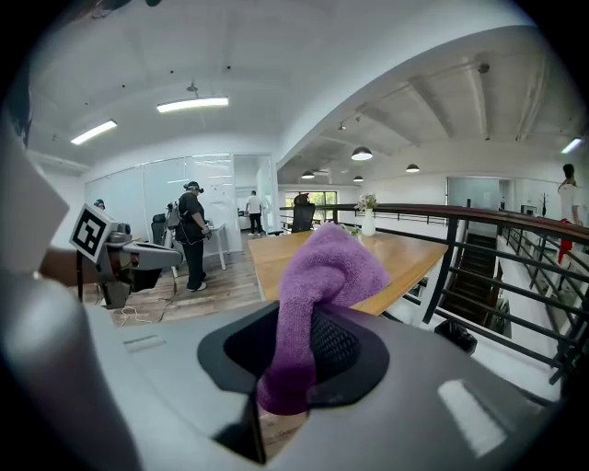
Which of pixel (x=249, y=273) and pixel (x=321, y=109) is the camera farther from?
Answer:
Pixel (x=249, y=273), by depth.
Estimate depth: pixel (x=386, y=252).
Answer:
Pixel (x=386, y=252) sits about 63cm away.
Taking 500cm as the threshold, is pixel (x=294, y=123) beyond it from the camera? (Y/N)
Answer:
N
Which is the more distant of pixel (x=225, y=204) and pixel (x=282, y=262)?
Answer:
Pixel (x=225, y=204), I'd say.
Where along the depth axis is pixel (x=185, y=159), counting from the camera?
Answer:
About 251cm.
